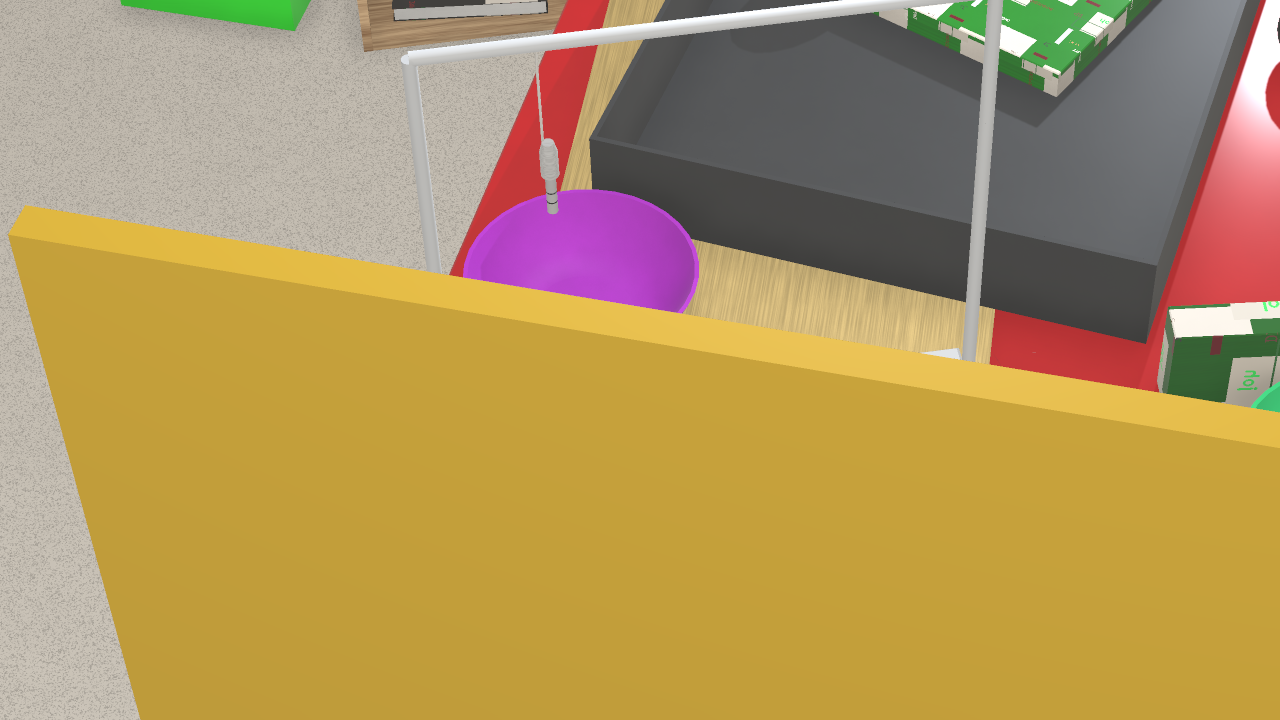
What distance separates the plug located at column 550, row 172 from the camera?
1.63 m

Give me the direct distance from the plug located at column 550, row 172 to point column 892, row 289.
0.41 m

how far away is point column 557, row 647 from the camera in this shot
1.42 m

Tell me: point column 543, row 20 or point column 1093, row 169, which is nearer the camera?
point column 1093, row 169

How far into the scene is point column 225, row 485, counting from the camera?
1.39 m

If I'm looking through this camera, how far away is point column 892, row 289?
1.97 m

What's the distance from my viewpoint to point column 844, row 289?
1.97 m

